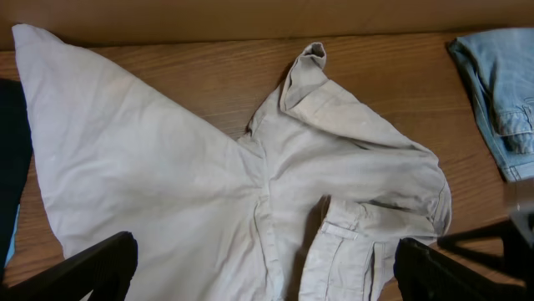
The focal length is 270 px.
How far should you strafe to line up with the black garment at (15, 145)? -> left 309 mm
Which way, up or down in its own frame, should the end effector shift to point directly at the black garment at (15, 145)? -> down
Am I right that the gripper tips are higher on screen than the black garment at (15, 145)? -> no
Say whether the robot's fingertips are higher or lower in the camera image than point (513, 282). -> higher
